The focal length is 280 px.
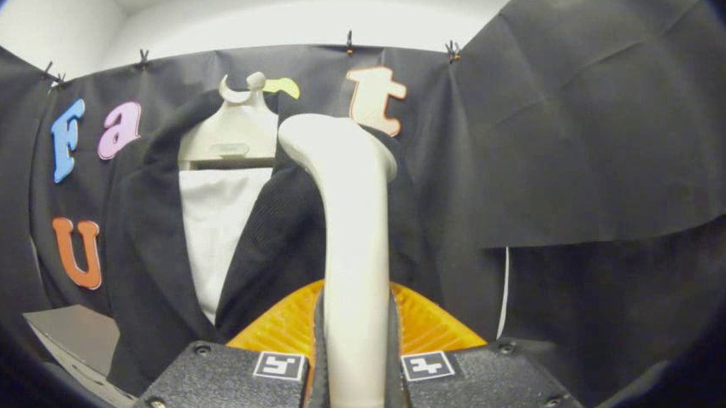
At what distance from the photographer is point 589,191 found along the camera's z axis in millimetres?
383

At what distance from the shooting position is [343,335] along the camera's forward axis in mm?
97

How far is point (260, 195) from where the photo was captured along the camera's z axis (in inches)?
9.38

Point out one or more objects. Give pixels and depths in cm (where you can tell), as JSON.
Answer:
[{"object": "dark jacket", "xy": [148, 259], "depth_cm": 19.6}, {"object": "pale hanger", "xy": [234, 132]}, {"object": "white shirt", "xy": [216, 226], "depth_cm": 24.8}, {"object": "garment steamer", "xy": [353, 259], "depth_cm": 11.5}, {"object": "black cloth wall", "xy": [600, 114]}]

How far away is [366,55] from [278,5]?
1.817 feet

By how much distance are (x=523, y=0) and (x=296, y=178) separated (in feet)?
2.431

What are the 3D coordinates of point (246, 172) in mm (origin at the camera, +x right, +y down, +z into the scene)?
(-120, -34, 263)

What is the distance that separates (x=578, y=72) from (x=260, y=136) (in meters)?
0.582

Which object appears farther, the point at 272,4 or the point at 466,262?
the point at 272,4

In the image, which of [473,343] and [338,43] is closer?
[473,343]

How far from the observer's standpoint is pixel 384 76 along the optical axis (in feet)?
2.650

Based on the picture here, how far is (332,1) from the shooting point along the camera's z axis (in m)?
0.874

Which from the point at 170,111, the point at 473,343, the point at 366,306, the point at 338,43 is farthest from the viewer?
the point at 338,43

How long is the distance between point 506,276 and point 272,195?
783mm

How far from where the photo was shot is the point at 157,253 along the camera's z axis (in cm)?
20.5

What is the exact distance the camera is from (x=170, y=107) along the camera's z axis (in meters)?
0.651

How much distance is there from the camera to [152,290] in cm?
20.0

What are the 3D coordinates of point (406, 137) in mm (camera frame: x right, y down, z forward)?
(137, -232, 822)
